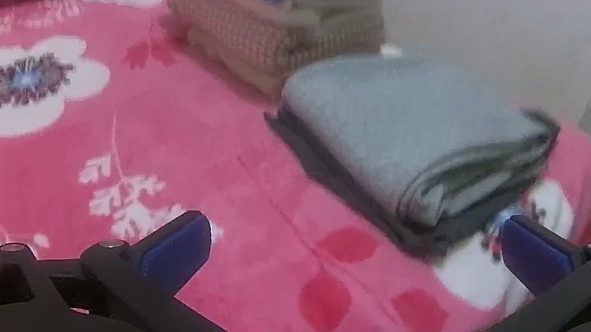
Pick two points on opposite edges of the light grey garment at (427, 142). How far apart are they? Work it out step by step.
Real size ≈ 24.4 cm
Edges: (313, 65), (498, 191)
Size in pixels = √((498 - 313)² + (191 - 65)²) = 224 px
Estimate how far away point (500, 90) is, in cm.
143.2
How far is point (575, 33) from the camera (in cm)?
122.5
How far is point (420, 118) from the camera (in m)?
0.466
